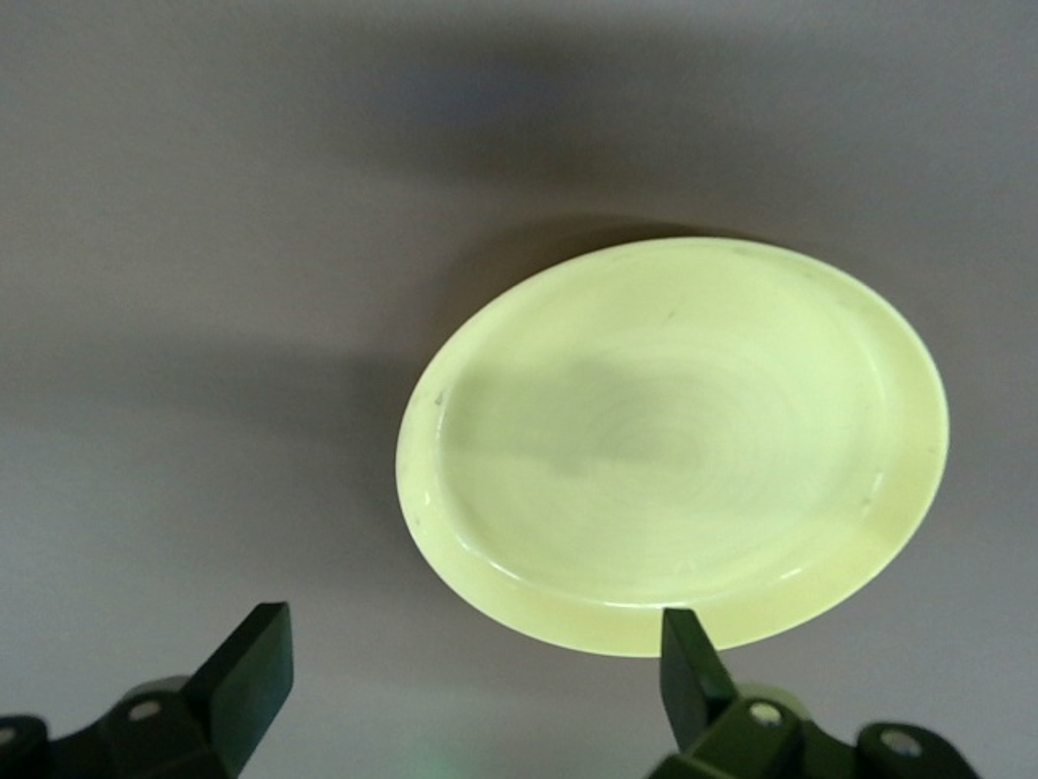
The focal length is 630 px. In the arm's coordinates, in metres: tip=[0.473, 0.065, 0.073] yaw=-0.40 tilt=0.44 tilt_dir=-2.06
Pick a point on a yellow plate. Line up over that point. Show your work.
Yellow plate: pixel (701, 422)
Where the gripper would land: (499, 447)
Offset right in the picture: about 0.071 m
Offset up in the picture: about 0.011 m
Picture right, in the arm's axes = (cos(yaw), sin(yaw)) = (cos(-0.40), sin(-0.40)) = (0.921, -0.389)
Picture up, in the arm's axes = (-sin(yaw), cos(yaw)) = (0.389, 0.921)
Move = offset right * picture right + offset up * picture up = 0.071 * (0.921, -0.389) + 0.011 * (0.389, 0.921) = (0.070, -0.017) m
Goal = tip + move = (0.473, 0.065) + (0.070, -0.017) = (0.543, 0.048) m
Distance to move = sqrt(0.070^2 + (-0.017)^2) = 0.072 m
Already lined up (within 0.02 m)? 0.072 >= 0.02, so no
